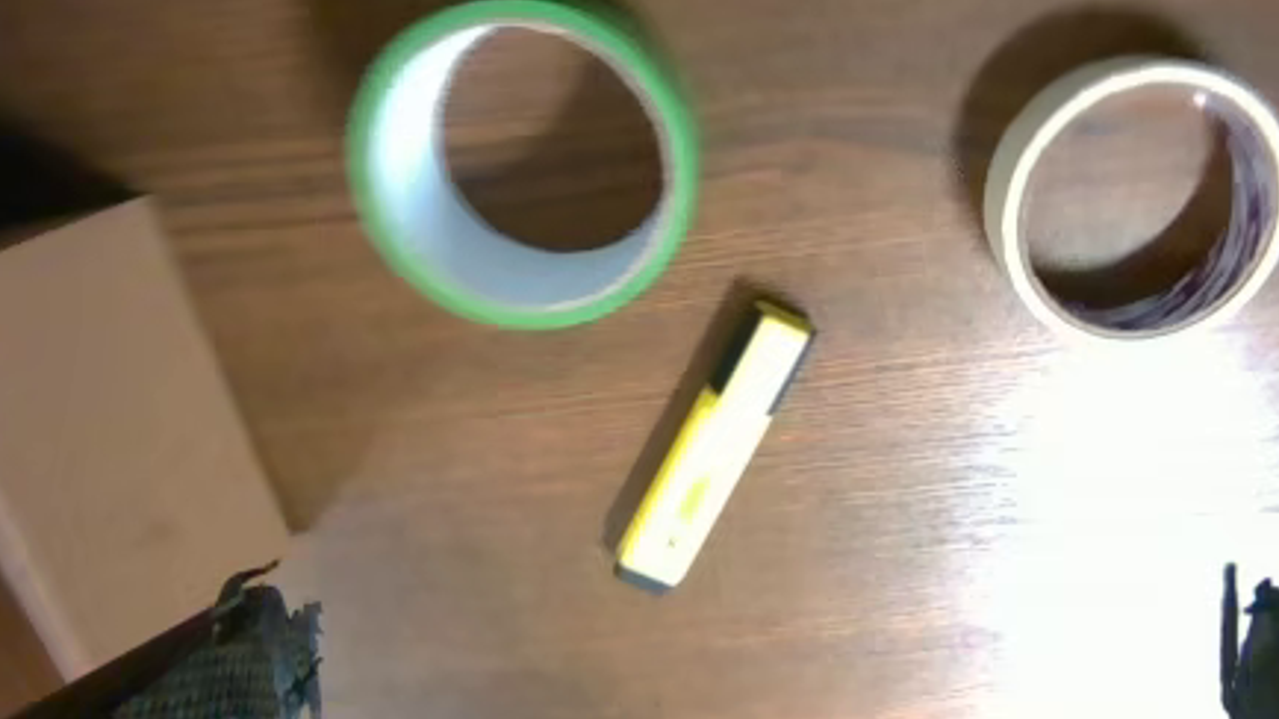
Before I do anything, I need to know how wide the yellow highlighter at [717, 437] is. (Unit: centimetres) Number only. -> 2.5
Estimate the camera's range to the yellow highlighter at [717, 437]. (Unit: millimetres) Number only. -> 323
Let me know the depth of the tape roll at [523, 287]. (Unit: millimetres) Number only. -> 279
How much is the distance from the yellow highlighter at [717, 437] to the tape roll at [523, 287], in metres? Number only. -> 0.086
